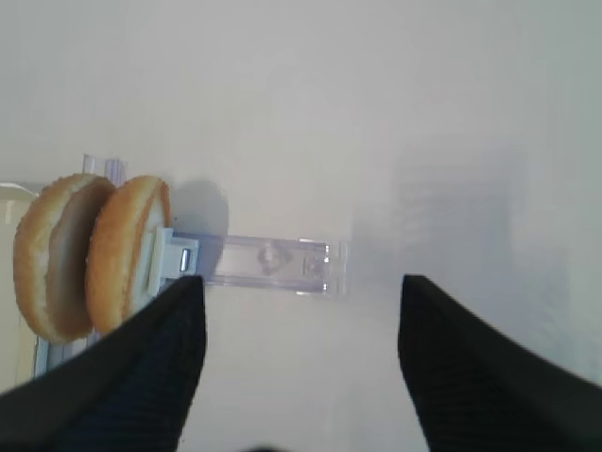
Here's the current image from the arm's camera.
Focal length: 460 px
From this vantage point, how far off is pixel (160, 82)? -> 13.0 inches
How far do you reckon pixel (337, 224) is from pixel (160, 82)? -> 6.4 inches
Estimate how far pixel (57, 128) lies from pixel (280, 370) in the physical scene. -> 9.2 inches
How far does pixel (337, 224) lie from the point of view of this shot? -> 12.6 inches
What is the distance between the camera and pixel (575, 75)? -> 12.2 inches
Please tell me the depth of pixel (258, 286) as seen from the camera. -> 12.7 inches
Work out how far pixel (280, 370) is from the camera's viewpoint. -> 12.6 inches
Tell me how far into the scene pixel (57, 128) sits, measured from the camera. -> 13.1 inches
